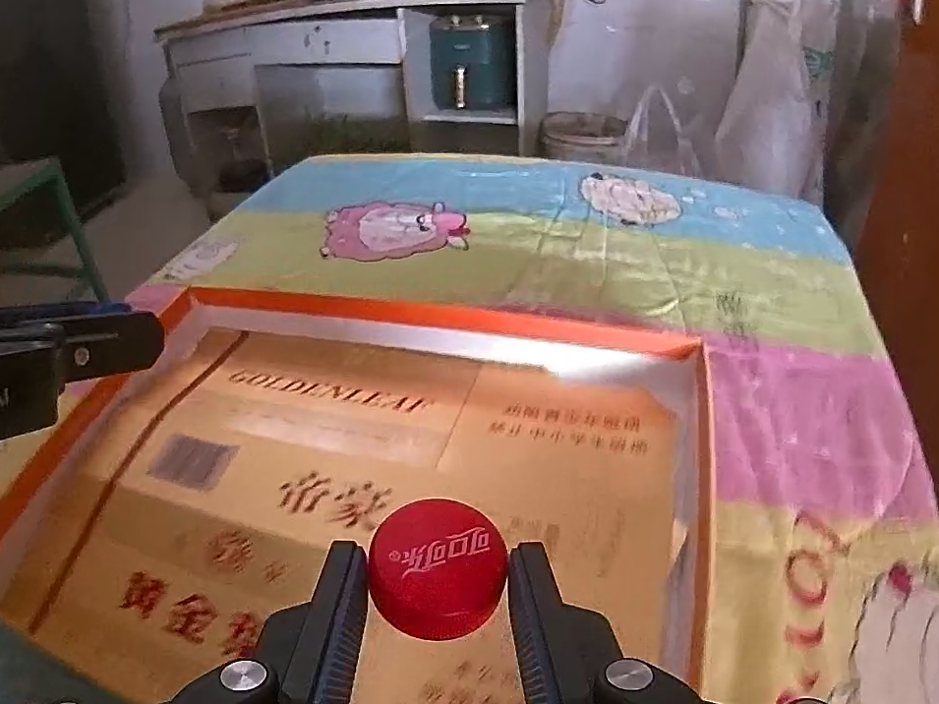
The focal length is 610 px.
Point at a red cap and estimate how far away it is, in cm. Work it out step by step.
Location: (440, 560)
Edge pixels: (438, 498), (438, 639)
Size in the image = 639 - 498 = 141 px
Physical size ≈ 3.0 cm
Depth = focal length × physical size / size in the image = 610 × 3.0 / 141 = 13.0 cm
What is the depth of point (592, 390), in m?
0.298
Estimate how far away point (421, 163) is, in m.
0.570
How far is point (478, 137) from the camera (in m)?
1.646
